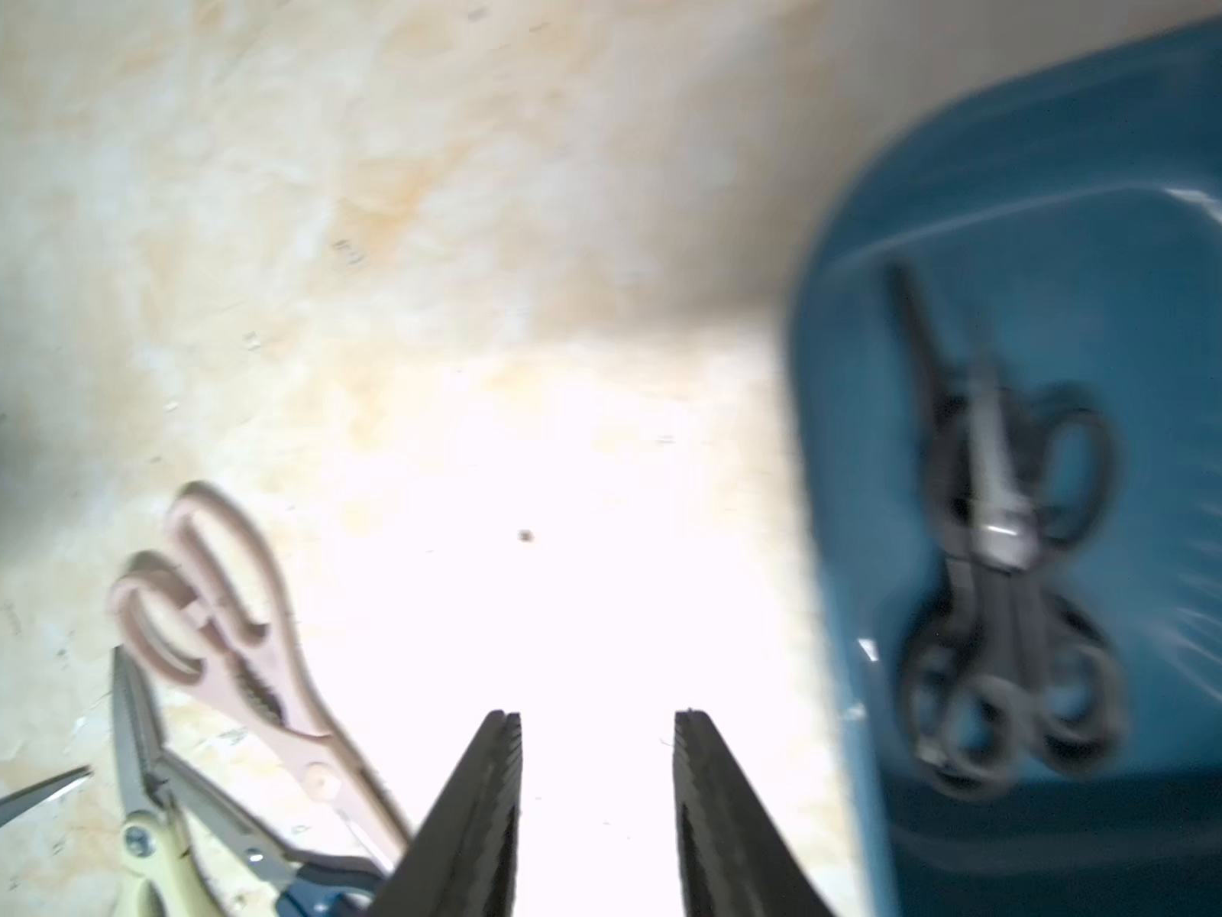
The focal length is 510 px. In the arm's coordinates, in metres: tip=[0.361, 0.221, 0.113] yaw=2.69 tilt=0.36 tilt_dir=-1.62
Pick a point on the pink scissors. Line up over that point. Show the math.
Pink scissors: at (247, 673)
Going straight down, the gripper lands at: (624, 556)
Gap right in the image ≈ -0.164 m
Gap up in the image ≈ -0.060 m
Image right, in the arm's axes = (cos(yaw), sin(yaw)) = (cos(2.69), sin(2.69)) = (-0.900, 0.436)
Image up, in the arm's axes = (-sin(yaw), cos(yaw)) = (-0.436, -0.900)
Move = gap right × image right + gap up × image up = -0.164 × (-0.900, 0.436) + (-0.060) × (-0.436, -0.900) = (0.174, -0.018) m
Target = tip + move = (0.361, 0.221) + (0.174, -0.018) = (0.535, 0.203) m
Distance to move = √(0.174² + (-0.018)²) = 0.175 m
Lined up before the move (within 0.02 m)? 0.175 ≥ 0.02, so no
